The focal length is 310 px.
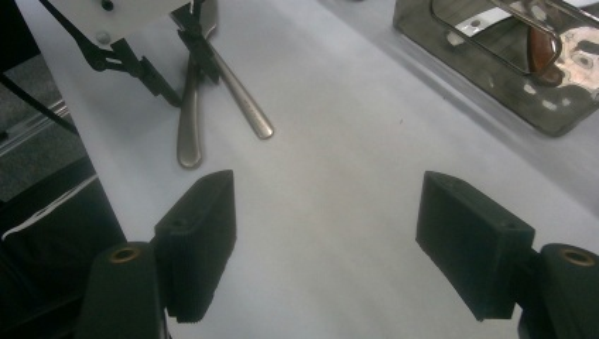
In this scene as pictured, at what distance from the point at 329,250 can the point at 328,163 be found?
2.34 inches

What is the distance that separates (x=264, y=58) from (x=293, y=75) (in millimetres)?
32

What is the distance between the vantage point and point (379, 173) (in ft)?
0.670

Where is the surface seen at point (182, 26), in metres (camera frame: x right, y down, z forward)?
(-0.082, -0.102, 0.216)

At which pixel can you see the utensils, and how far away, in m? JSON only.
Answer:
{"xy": [191, 134], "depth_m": 0.232}

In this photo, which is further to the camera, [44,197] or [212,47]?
[44,197]

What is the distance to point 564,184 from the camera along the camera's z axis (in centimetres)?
18.7

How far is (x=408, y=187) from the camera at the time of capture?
0.198 metres

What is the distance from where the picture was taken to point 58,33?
0.304 m

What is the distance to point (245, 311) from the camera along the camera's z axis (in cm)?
17.9

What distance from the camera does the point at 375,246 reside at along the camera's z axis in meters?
0.185

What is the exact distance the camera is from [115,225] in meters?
0.267

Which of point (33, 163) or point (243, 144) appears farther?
point (33, 163)

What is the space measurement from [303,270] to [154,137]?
6.03 inches

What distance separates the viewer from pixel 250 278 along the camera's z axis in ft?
0.610

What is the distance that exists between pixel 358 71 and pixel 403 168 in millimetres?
89

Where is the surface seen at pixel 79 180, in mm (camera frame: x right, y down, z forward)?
(-259, 12, 360)

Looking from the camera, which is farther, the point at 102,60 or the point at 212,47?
the point at 212,47
